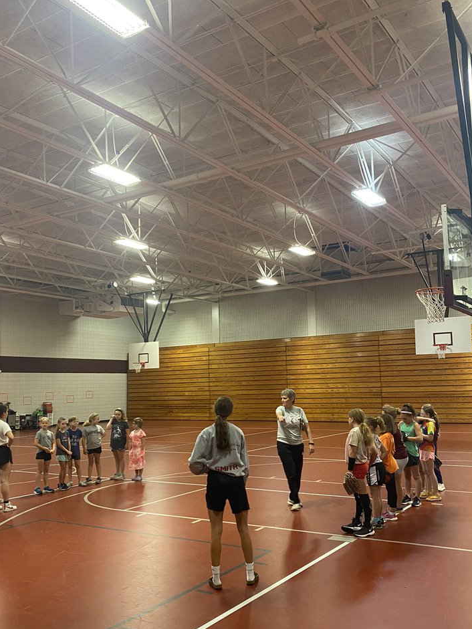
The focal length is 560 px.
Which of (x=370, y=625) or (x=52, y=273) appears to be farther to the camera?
(x=52, y=273)

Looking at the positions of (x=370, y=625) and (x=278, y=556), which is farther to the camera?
(x=278, y=556)

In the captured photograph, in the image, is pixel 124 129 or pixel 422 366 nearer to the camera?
pixel 124 129

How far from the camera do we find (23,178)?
14.1 m

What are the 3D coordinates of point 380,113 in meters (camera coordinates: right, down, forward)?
(3.43, -4.77, 13.67)

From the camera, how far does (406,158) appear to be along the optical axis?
16562 millimetres

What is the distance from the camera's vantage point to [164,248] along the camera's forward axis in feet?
71.7

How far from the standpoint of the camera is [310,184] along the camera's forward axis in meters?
18.3

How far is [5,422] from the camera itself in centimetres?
998

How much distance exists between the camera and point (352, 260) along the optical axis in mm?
28603

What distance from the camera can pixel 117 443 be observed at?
1281 centimetres

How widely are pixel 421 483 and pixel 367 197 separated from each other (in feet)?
27.7

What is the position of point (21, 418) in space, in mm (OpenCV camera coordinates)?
(-11332, 5501, 29322)

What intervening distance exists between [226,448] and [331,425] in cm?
2325

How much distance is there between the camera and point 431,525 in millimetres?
8207

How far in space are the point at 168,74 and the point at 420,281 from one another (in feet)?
65.0

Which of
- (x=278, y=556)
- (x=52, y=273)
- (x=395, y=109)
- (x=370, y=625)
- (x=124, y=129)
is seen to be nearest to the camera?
(x=370, y=625)

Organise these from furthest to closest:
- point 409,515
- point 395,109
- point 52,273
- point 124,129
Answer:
point 52,273 > point 124,129 > point 395,109 > point 409,515

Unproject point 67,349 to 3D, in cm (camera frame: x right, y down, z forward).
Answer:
(-983, 203, 3259)

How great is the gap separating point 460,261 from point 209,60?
243 inches

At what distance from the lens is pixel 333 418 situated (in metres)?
29.7

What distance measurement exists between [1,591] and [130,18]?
725 cm

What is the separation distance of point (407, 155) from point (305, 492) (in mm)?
10158
